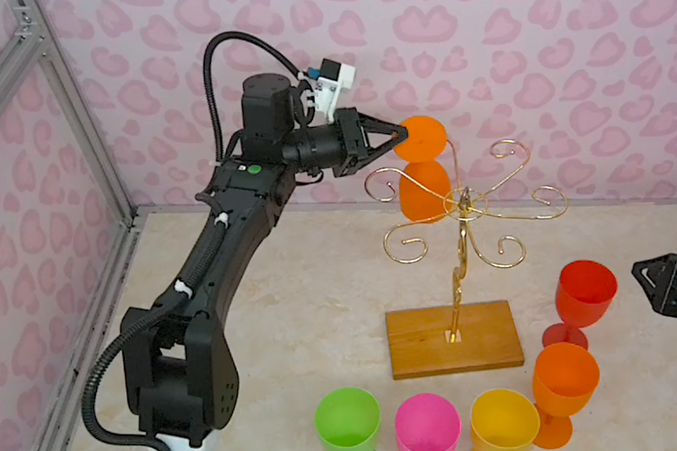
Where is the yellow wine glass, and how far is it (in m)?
(505, 423), 0.804 m
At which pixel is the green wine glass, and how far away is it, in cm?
(348, 420), 82.9 cm
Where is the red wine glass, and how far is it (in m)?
(585, 291), 0.905 m
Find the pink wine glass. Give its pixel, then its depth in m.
(429, 424), 0.821 m
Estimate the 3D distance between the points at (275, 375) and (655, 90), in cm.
80.6
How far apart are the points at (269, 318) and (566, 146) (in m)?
0.634
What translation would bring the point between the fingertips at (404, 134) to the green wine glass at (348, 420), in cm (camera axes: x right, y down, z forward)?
-7.6, 38.7, -1.2
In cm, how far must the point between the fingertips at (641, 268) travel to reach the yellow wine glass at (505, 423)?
26.3
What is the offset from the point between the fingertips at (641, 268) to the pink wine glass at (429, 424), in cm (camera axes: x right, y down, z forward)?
-26.1, 20.9, 5.1
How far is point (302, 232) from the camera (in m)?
1.200
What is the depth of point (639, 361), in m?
1.014
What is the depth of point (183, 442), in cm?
60.1
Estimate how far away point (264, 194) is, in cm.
69.4
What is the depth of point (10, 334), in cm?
92.0
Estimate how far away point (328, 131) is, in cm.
78.9
